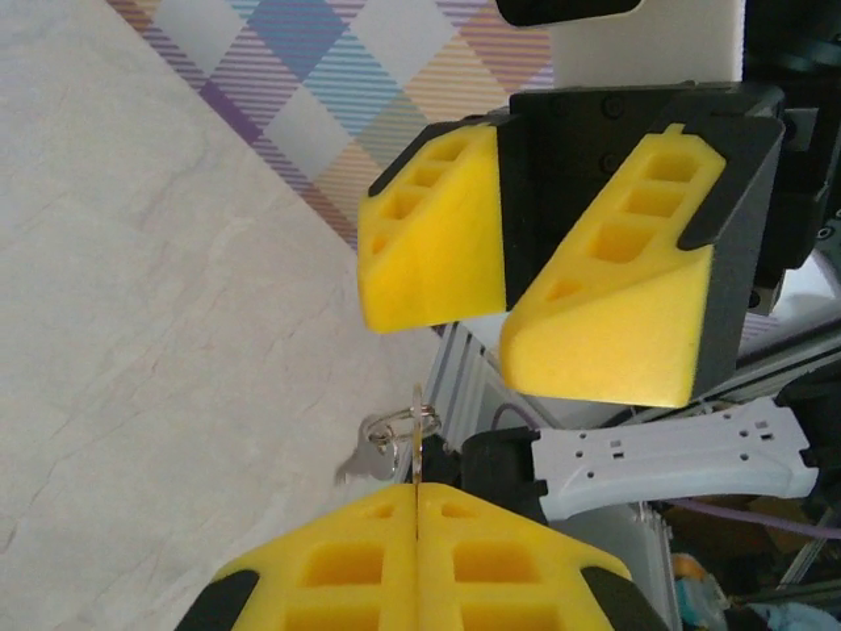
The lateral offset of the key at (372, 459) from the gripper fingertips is 4 centimeters left.
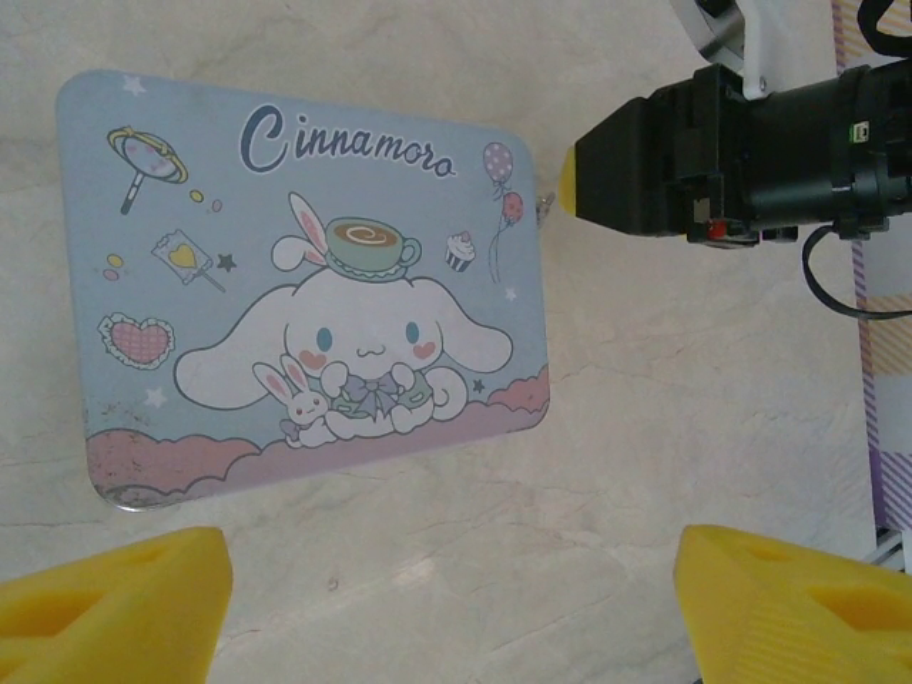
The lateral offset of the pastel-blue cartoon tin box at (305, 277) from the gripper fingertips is 5 centimeters left.
